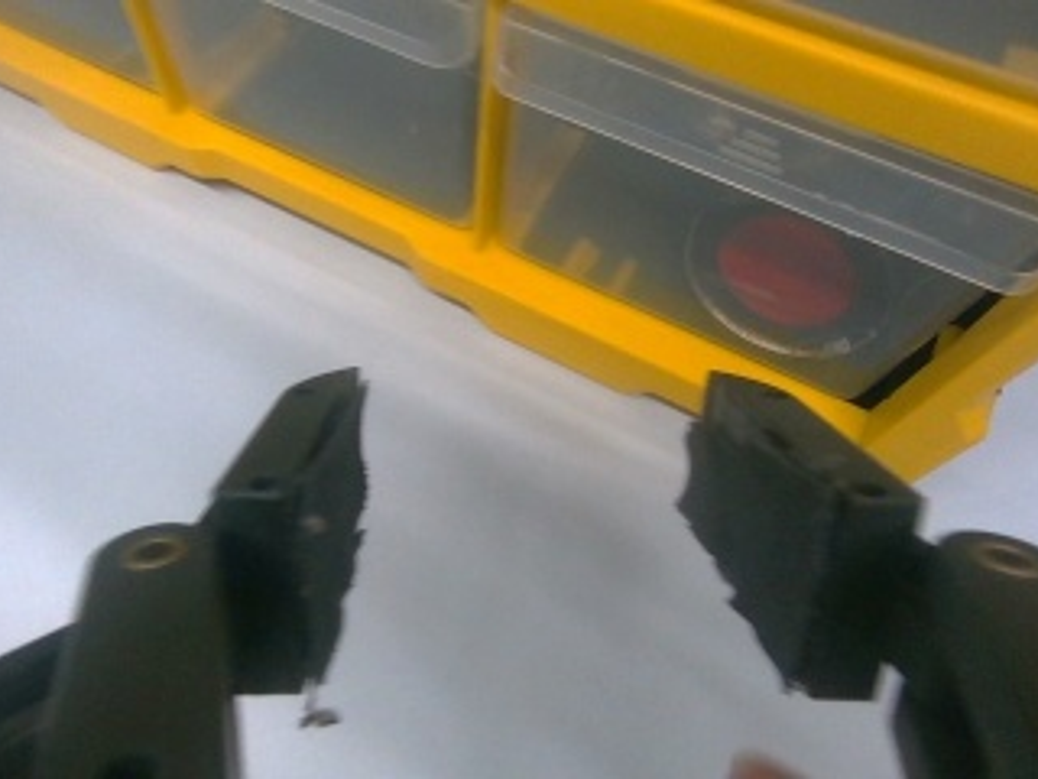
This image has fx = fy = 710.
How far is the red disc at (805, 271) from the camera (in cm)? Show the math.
Actual span ≈ 3.0 cm
Edges: (721, 271), (854, 271)
Span in pixels = 854 - 721 = 133 px
Distance from the camera = focal length * actual span / span in pixels = 710 * 3.0 / 133 = 16.0 cm
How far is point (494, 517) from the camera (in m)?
0.206
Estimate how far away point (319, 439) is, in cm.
8.2
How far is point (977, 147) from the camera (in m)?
0.119
